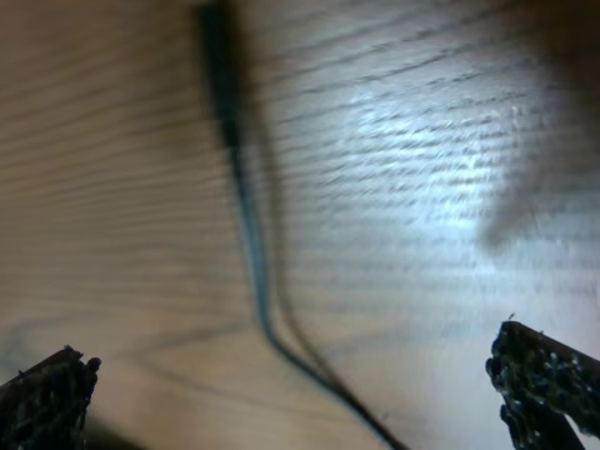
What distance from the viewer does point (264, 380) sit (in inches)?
7.21

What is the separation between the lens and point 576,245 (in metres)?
0.094

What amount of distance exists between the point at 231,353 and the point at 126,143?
103 millimetres

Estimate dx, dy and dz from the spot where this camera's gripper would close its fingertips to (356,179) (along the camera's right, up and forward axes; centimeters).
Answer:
(2.0, 4.5, 0.5)

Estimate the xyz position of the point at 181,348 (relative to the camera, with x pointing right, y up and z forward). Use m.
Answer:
(-0.056, -0.058, 0.187)

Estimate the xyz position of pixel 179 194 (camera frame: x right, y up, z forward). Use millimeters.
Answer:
(-37, 9, 121)

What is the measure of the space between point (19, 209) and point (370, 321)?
0.456 ft

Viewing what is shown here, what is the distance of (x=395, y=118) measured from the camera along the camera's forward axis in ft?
0.286

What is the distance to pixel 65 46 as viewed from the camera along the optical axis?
0.098 meters

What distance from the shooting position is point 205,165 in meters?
0.110

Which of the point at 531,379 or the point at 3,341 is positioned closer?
the point at 531,379

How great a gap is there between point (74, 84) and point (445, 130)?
0.094 metres

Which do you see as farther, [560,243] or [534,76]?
[560,243]

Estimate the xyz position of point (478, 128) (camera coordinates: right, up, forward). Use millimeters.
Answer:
(36, 20, 84)

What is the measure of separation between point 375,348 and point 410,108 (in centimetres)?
8.8

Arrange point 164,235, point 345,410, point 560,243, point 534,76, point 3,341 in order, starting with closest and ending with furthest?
1. point 534,76
2. point 560,243
3. point 164,235
4. point 345,410
5. point 3,341

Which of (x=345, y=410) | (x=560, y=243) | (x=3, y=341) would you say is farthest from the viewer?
(x=3, y=341)

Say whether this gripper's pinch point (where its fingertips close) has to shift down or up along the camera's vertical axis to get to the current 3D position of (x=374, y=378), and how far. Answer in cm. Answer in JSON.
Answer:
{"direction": "down", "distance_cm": 2.4}

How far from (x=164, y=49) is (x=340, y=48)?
0.041 m

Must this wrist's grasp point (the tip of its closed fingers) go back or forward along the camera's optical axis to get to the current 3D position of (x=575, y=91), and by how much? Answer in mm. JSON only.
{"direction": "back", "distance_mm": 20}

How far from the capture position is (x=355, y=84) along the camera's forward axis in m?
0.084

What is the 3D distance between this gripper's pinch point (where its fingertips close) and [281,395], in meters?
0.104

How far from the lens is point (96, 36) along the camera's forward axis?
0.307 feet

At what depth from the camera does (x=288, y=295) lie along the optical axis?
0.451 ft

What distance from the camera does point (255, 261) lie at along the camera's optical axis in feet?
0.429

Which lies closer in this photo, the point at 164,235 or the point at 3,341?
the point at 164,235

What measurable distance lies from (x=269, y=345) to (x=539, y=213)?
0.109m
